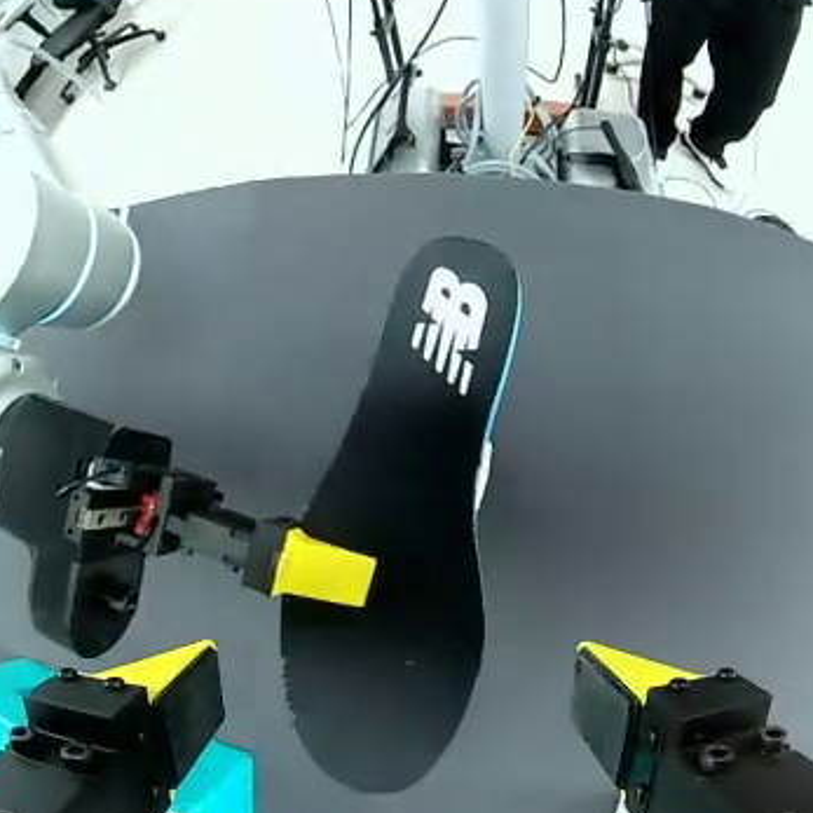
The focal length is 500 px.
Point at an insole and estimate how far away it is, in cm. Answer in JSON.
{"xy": [383, 675], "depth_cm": 19.7}
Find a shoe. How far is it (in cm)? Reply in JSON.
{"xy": [711, 160], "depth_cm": 122.2}
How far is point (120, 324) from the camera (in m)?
0.561
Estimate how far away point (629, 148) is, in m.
0.906
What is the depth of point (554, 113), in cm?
103.0
